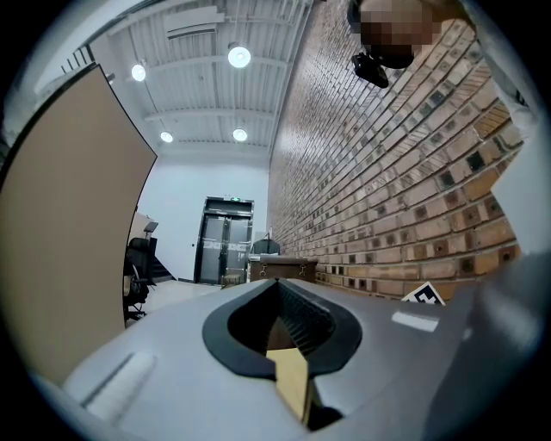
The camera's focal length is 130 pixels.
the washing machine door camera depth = not found
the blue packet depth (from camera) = not in the image
